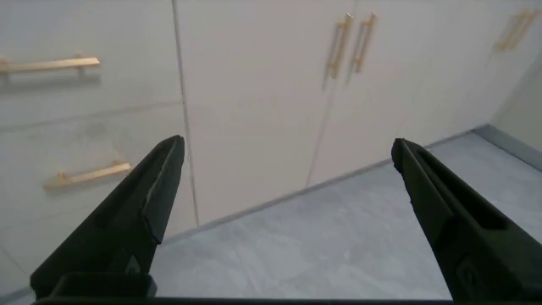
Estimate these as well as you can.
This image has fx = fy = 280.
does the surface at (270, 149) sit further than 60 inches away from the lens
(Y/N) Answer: N.
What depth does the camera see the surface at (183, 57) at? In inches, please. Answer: 21.1 inches.
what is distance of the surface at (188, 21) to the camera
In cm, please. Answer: 49.5 centimetres.
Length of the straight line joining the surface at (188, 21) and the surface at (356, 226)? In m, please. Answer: 0.937 metres.
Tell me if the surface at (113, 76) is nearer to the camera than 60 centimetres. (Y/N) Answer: Y.
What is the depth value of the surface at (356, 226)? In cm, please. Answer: 109.0 centimetres.
